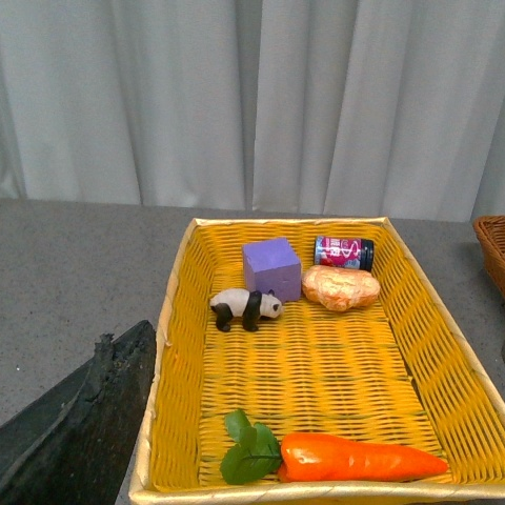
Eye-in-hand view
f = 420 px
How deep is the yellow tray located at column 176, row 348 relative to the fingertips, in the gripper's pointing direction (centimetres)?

That'd be 21.8 cm.

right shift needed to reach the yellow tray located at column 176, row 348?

no

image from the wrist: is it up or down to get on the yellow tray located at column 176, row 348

Move the hand down.

